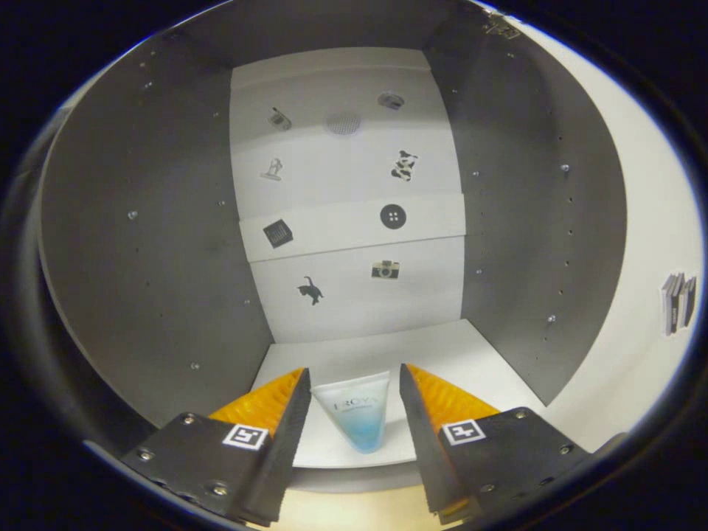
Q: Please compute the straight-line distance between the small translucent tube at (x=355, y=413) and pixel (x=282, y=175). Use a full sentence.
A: The direct distance between the small translucent tube at (x=355, y=413) and pixel (x=282, y=175) works out to 13.7 in.
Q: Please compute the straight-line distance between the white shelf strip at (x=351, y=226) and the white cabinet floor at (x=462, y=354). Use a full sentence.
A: The direct distance between the white shelf strip at (x=351, y=226) and the white cabinet floor at (x=462, y=354) works out to 10.5 in.
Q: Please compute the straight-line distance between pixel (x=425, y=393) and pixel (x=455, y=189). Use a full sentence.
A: The direct distance between pixel (x=425, y=393) and pixel (x=455, y=189) works out to 13.7 in.
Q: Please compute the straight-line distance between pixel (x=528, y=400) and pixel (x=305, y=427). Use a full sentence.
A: The direct distance between pixel (x=528, y=400) and pixel (x=305, y=427) works out to 10.1 in.
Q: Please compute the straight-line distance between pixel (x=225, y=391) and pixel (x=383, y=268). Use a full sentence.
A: The direct distance between pixel (x=225, y=391) and pixel (x=383, y=268) works out to 11.7 in.
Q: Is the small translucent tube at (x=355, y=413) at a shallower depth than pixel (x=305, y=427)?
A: Yes.
